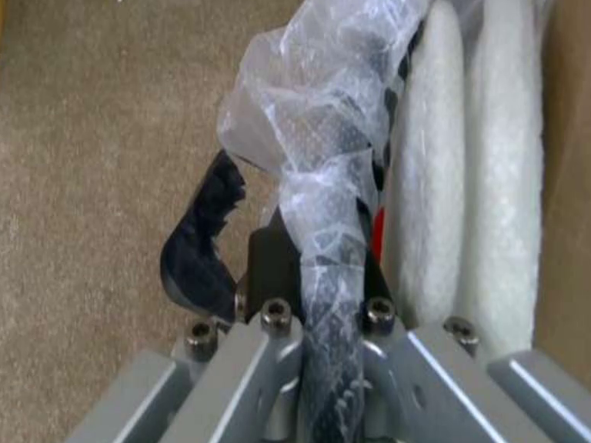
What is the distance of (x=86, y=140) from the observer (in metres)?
0.439

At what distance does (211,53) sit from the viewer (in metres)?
0.532

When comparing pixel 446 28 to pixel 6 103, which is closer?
pixel 446 28

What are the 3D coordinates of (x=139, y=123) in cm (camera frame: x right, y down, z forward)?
(-20.0, -9.4, 46.6)

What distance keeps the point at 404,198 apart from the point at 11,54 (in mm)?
533

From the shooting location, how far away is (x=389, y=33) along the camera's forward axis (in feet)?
0.385

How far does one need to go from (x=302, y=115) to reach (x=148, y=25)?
1.614 feet

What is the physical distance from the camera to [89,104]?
45.5 centimetres

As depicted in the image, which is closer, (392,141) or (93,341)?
(392,141)

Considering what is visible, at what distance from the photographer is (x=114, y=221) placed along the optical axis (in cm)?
41.8

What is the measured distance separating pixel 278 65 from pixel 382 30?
3.3 centimetres

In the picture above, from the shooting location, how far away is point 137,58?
1.625 ft

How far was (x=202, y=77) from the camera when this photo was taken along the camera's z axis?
1.690 feet

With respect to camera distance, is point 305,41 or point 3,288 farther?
point 3,288

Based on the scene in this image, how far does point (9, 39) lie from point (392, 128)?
541 millimetres

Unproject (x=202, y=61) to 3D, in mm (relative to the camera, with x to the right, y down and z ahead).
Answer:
(-132, -170, 523)

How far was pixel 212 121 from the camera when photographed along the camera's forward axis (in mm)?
498
